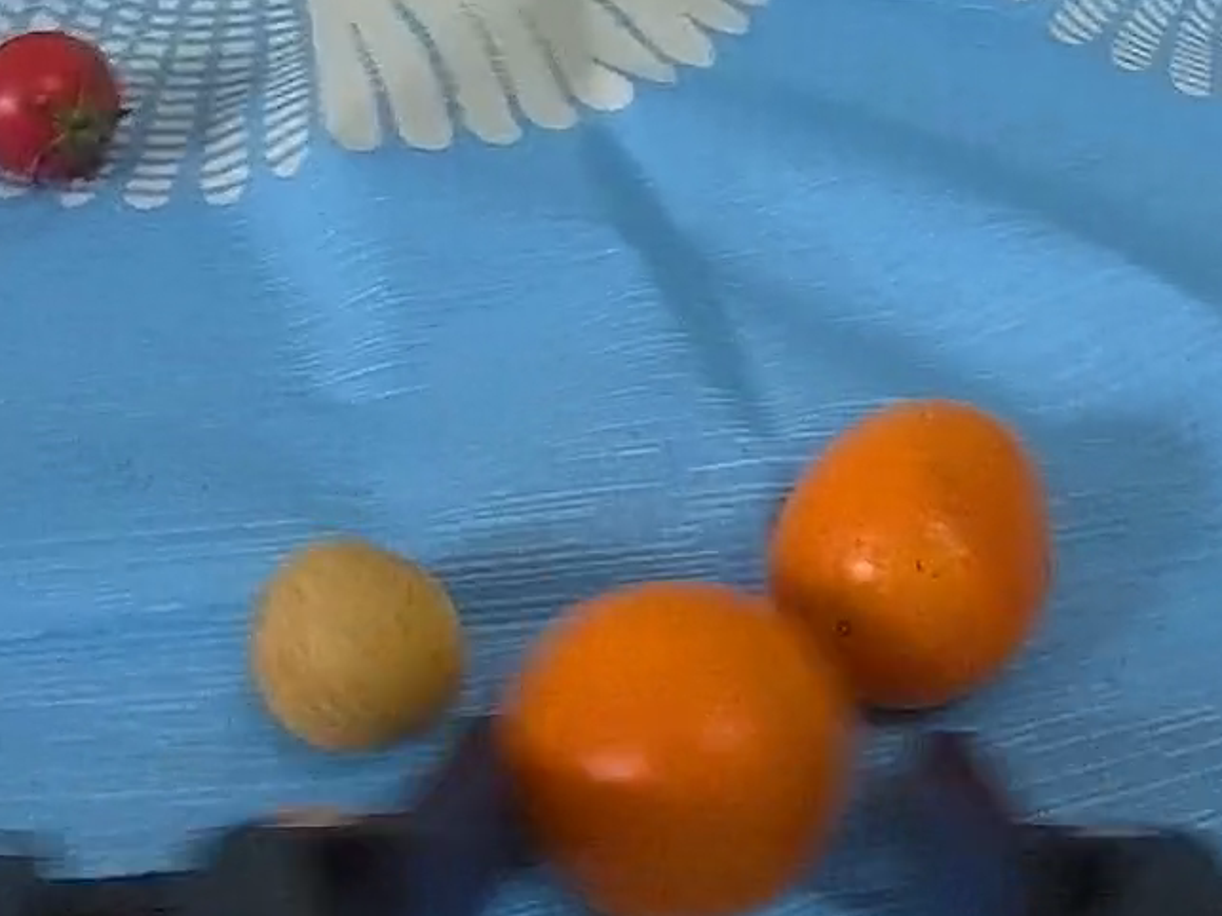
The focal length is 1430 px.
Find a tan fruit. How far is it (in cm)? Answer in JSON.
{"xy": [348, 631], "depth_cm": 15.5}
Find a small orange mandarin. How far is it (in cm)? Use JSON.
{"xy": [675, 726], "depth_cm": 12.3}
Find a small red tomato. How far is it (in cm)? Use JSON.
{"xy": [42, 99], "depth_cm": 24.3}
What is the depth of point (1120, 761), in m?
0.168
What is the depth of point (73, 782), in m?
0.152
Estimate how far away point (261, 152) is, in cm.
25.6
